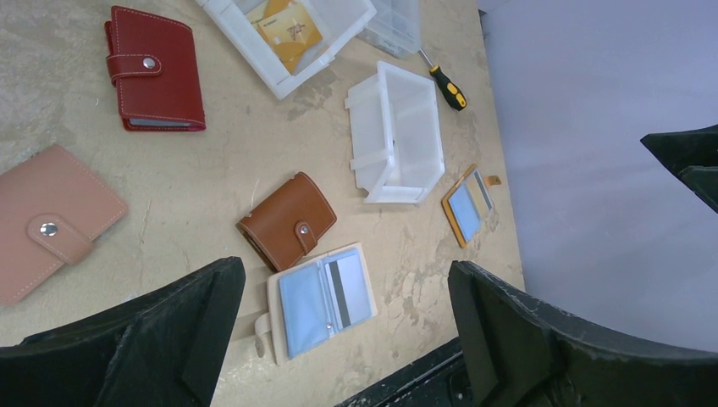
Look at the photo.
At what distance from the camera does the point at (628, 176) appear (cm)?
71.3
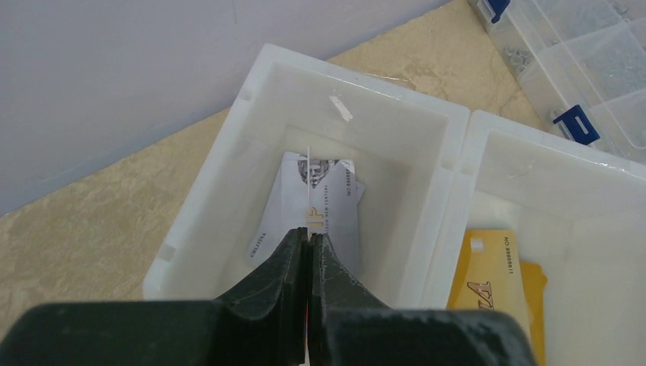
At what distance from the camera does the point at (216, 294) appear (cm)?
21.6
